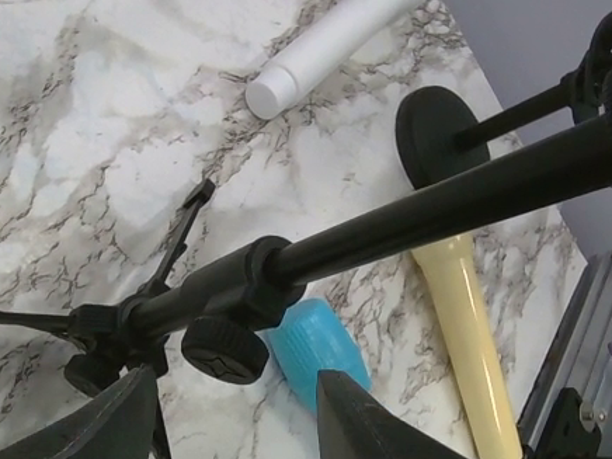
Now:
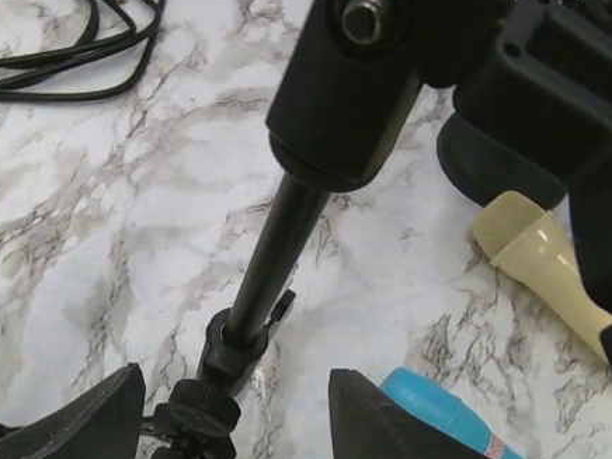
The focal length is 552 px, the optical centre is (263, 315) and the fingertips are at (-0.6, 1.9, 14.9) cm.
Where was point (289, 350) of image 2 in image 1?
[216, 238]
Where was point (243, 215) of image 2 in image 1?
[215, 76]
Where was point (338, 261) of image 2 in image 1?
[286, 172]
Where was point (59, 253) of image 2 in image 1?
out of view
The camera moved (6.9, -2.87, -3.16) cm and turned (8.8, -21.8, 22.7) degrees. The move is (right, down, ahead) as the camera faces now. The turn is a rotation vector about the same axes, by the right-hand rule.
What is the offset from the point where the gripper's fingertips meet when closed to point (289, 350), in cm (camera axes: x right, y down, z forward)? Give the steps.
Match in image 1: (216, 238)
Lens distortion: small
Corrected for the turn = (216, 238) rotated by (-8.8, 21.8, -22.7) degrees = (415, 303)
Shift in x = 415 - 289 = 126 px
Pixels from centre = 415 - 263 = 152 px
Depth = (focal length × move right - pixels from centre × move ahead) / shift = (552 × 6.9 - 152 × (-3.16)) / 126 = (3808.8 - (-480.32)) / 126 = 4289.12 / 126 = 34.0 cm
Right of the camera = (x - centre x) × depth / focal length = (289 - 263) × 34.0 / 552 = 1.6 cm
Down from the camera = (y - centre y) × depth / focal length = (350 - 315) × 34.0 / 552 = 2.2 cm
Offset = (right, down, depth) - fingertips = (1.6, 2.2, 34.0) - (-0.6, 1.9, 14.9) = (2.2, 0.3, 19.1) cm
Would closing now pinch that exact spot? no
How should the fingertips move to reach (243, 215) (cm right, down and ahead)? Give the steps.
Match in image 1: (215, 76)
Lens distortion: small
Corrected for the turn = (215, 76) rotated by (-8.8, 21.8, -22.7) degrees = (351, 162)
Shift in x = 351 - 243 = 108 px
Pixels from centre = 351 - 263 = 88 px
Depth = (focal length × move right - pixels from centre × move ahead) / shift = (552 × 6.9 - 88 × (-3.16)) / 108 = (3808.8 - (-278.08)) / 108 = 4086.88 / 108 = 37.8 cm
Right of the camera = (x - centre x) × depth / focal length = (243 - 263) × 37.8 / 552 = -1.4 cm
Down from the camera = (y - centre y) × depth / focal length = (215 - 315) × 37.8 / 552 = -6.8 cm
Offset = (right, down, depth) - fingertips = (-1.4, -6.8, 37.8) - (-0.6, 1.9, 14.9) = (-0.8, -8.7, 22.9) cm
Would closing now pinch that exact spot? no
